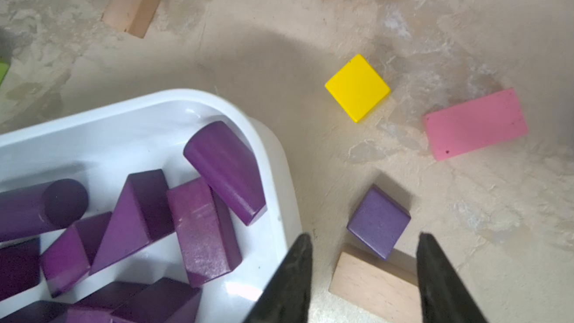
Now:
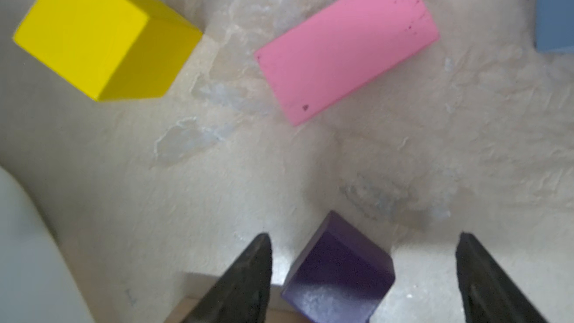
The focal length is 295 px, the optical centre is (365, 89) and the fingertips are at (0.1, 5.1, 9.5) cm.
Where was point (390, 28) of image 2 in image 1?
[502, 121]
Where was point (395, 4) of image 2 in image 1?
[506, 108]
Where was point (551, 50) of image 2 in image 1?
out of view
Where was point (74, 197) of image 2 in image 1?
[300, 166]
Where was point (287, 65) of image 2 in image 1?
[441, 127]
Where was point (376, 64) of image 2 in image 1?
[490, 139]
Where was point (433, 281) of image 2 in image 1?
[495, 278]
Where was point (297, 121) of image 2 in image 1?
[440, 158]
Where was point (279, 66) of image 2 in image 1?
[437, 125]
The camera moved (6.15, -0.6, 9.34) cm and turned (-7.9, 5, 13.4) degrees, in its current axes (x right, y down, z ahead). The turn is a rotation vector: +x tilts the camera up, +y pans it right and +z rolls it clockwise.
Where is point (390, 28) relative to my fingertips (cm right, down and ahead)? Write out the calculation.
Same point in image 1: (502, 121)
Lens distortion: small
Without the rotation = (502, 121) rotated by (7.9, -5, -13.4) degrees = (471, 52)
Shift in x = 471 - 390 = 81 px
Pixels from centre = 471 - 365 = 106 px
Depth = (focal length * move right - pixels from centre * move ahead) / shift = (295 * 6.15 - 106 * 9.34) / 81 = (1814.25 - 990.04) / 81 = 824.21 / 81 = 10.2 cm
Right of the camera: about 0.9 cm
Down from the camera: about -1.9 cm
From the fingertips = (right, down, depth) - fingertips = (0.9, -1.9, 10.2) - (0.1, 5.1, 9.5) = (0.8, -7.0, 0.7) cm
If I closed now, would that point be between the fingertips? no
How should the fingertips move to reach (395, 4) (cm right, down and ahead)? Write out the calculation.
Same point in image 1: (506, 108)
Lens distortion: small
Without the rotation = (506, 108) rotated by (7.9, -5, -13.4) degrees = (473, 38)
Shift in x = 473 - 395 = 78 px
Pixels from centre = 473 - 365 = 108 px
Depth = (focal length * move right - pixels from centre * move ahead) / shift = (295 * 6.15 - 108 * 9.34) / 78 = (1814.25 - 1008.72) / 78 = 805.53 / 78 = 10.3 cm
Right of the camera: about 1.0 cm
Down from the camera: about -2.8 cm
From the fingertips = (right, down, depth) - fingertips = (1.0, -2.8, 10.3) - (0.1, 5.1, 9.5) = (0.9, -7.9, 0.8) cm
If I closed now, would that point be between the fingertips? no
